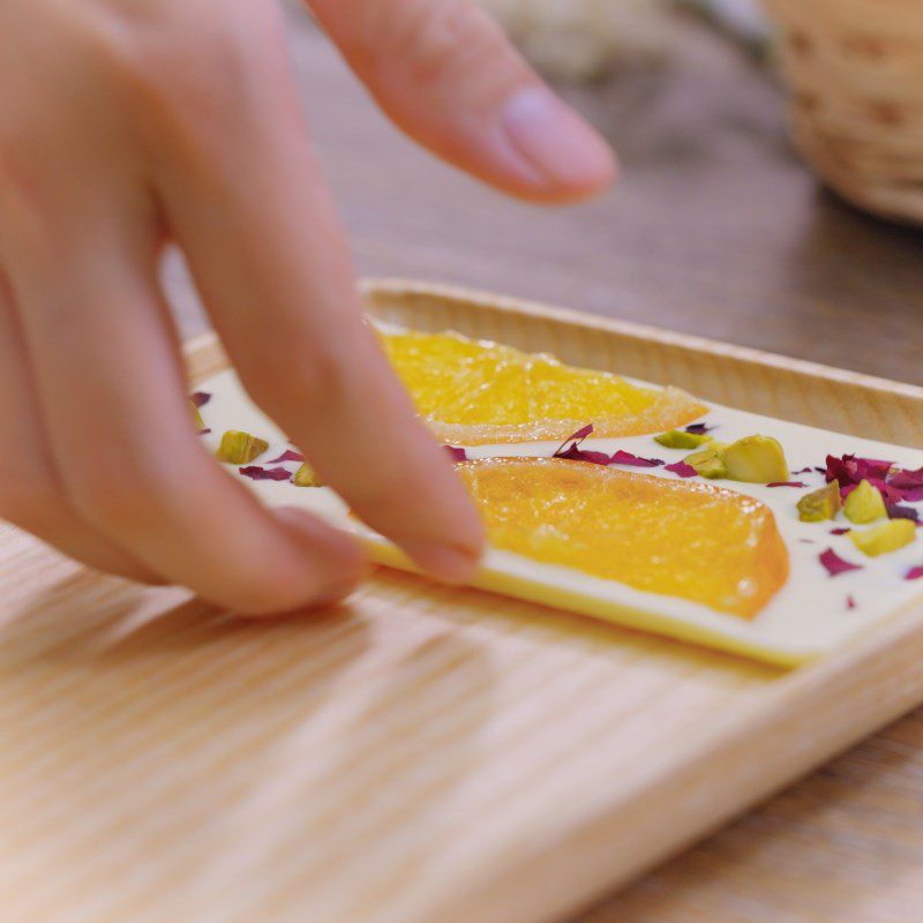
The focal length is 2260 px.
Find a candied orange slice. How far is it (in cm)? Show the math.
Location: (633, 530)
Edges: (456, 470), (786, 569)
Apparent size = sqrt((786 - 456)^2 + (569 - 470)^2) = 345 px
Real size: about 4.9 cm
Distance = focal length * real size / apparent size = 2260 * 4.9 / 345 = 32.1 cm
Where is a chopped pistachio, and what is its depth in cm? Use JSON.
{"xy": [884, 537], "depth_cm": 31.4}
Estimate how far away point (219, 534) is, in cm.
28.1
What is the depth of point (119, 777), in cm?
28.1
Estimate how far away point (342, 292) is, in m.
0.267
